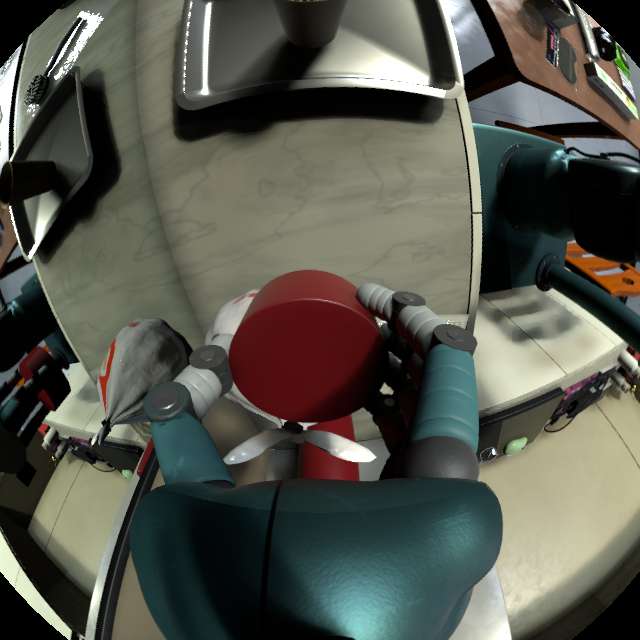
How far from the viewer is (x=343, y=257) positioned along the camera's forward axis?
1.013ft

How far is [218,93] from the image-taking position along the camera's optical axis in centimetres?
19.2

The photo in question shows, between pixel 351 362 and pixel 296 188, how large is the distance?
23.3cm

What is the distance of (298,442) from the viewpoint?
21.5 cm

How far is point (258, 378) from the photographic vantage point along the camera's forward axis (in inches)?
5.03

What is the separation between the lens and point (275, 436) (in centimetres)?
21.1

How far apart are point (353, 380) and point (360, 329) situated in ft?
0.107

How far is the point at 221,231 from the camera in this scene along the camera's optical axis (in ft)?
0.945

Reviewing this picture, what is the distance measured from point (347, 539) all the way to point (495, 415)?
0.673m

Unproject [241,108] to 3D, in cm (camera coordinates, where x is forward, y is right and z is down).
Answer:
(20.9, -9.5, -25.7)

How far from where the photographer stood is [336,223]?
287mm

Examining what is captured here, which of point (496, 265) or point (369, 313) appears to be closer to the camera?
point (369, 313)

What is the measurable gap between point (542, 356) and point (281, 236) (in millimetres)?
826

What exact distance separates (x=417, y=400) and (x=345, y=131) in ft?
0.975

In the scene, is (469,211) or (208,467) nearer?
(208,467)

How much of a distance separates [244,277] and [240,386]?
0.722 ft

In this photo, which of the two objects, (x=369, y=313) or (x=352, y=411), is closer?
(x=369, y=313)

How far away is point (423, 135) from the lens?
0.742 ft

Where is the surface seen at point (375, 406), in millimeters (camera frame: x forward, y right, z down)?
(142, 34, 53)

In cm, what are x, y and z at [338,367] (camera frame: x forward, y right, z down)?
(12.5, 1.0, 2.5)

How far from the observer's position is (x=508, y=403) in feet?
1.577

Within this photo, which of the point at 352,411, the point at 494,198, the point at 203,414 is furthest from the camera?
the point at 494,198

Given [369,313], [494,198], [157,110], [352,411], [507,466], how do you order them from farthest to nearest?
1. [507,466]
2. [494,198]
3. [157,110]
4. [352,411]
5. [369,313]
